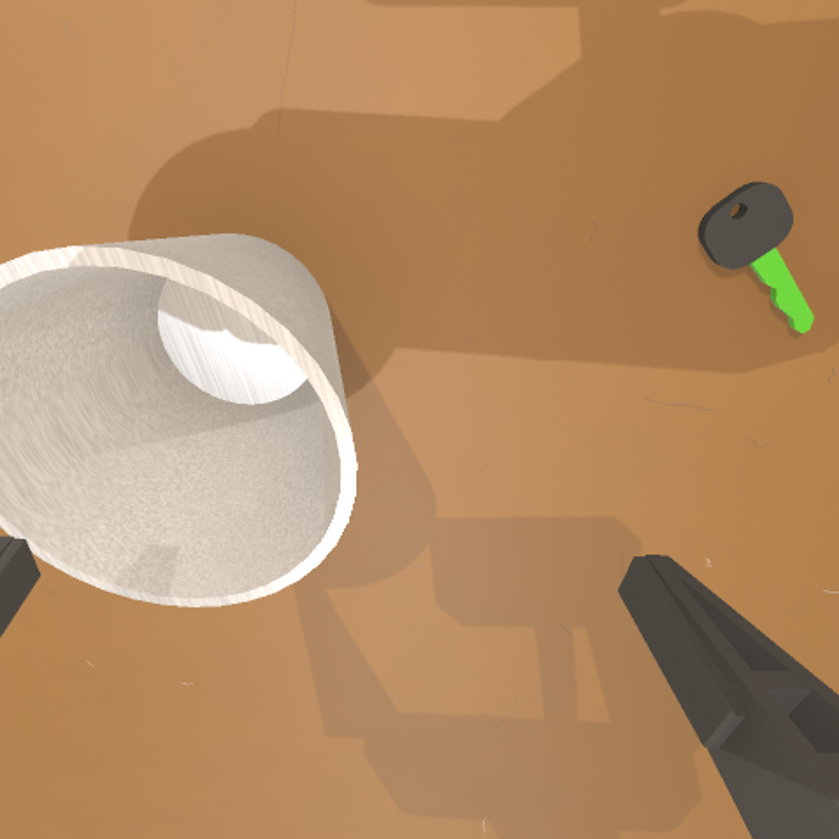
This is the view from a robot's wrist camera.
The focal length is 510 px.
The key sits 0.137 m from the camera.
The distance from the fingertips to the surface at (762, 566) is 0.201 m.
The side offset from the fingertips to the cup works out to 0.057 m left.
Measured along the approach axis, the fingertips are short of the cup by 0.067 m.
